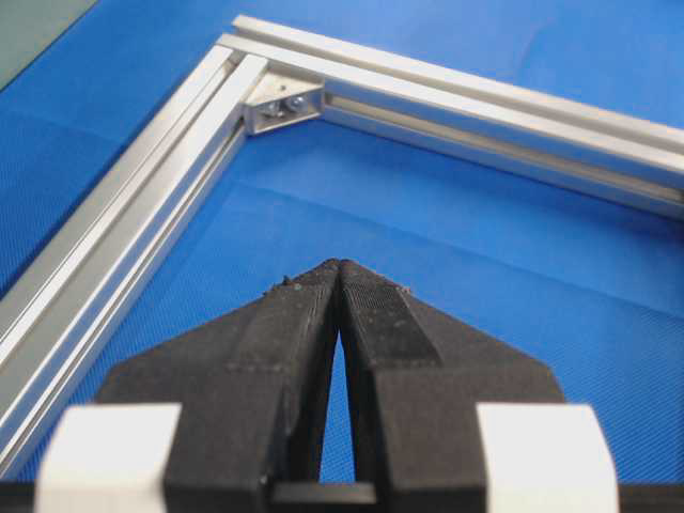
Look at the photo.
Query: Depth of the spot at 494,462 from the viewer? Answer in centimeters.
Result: Somewhere near 6.6 centimeters.
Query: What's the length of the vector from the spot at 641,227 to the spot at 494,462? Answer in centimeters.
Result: approx 27.5 centimeters
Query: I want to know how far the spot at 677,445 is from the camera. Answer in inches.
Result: Somewhere near 9.5 inches.
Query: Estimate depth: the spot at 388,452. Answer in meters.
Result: Maybe 0.068 meters.
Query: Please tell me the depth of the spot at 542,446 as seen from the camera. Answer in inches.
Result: Close to 2.6 inches.
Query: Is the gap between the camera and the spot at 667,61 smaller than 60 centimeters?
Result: yes
